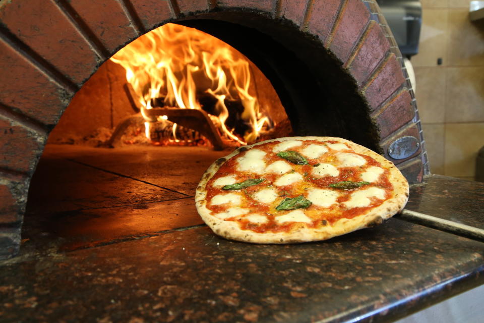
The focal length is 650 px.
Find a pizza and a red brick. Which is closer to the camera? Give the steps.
Pizza: pixel (299, 191), depth ≈ 95.1 cm
Red brick: pixel (369, 54), depth ≈ 112.8 cm
Depths: 95.1 < 112.8
Closer: pizza
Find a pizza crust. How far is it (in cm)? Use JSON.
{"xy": [301, 227], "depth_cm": 87.5}
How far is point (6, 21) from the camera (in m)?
0.836
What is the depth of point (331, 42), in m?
1.082
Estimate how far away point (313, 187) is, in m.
0.956
